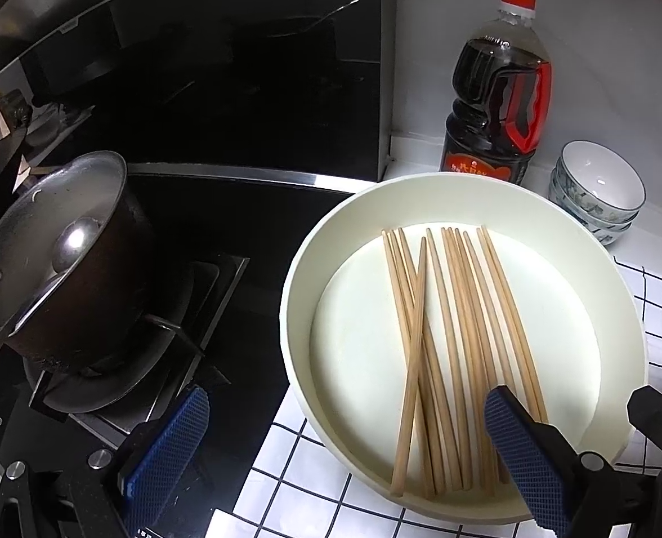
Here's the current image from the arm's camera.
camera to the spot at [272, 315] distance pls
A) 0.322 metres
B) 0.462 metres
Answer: A
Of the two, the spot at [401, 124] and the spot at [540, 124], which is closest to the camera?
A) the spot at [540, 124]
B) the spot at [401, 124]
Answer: A
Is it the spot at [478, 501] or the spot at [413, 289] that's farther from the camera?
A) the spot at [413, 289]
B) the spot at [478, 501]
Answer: A
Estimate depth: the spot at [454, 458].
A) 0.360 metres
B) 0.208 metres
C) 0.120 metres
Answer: B
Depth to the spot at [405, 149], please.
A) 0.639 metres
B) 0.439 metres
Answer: B
